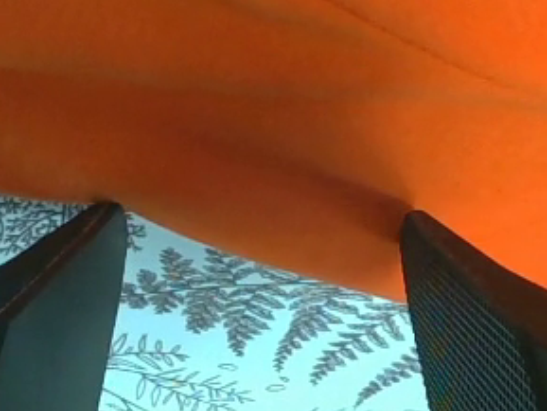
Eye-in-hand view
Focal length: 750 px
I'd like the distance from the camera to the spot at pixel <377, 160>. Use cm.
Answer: 14.3 cm.
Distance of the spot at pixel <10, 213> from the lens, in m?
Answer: 0.150 m.
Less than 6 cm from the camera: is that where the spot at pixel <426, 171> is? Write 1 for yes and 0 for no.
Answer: 0
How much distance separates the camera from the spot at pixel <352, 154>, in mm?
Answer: 142 mm.
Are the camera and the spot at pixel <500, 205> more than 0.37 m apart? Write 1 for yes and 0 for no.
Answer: 0
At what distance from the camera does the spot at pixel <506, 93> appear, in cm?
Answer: 12.7 cm.
